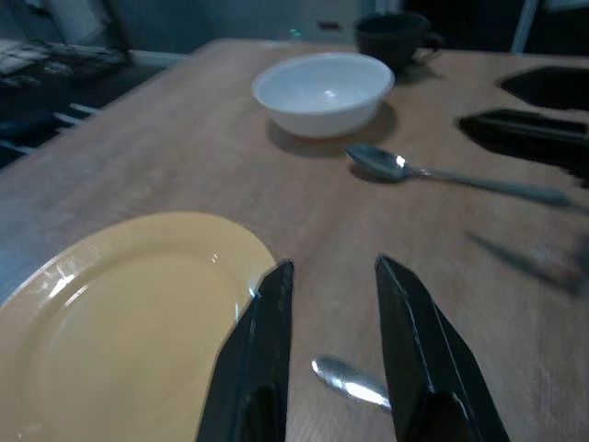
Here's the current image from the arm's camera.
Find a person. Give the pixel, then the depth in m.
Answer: I can't spot any person.
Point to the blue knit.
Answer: I can't find the blue knit in this picture.
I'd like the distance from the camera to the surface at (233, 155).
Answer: Approx. 0.409 metres
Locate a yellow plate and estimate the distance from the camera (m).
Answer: (119, 313), 0.260 metres
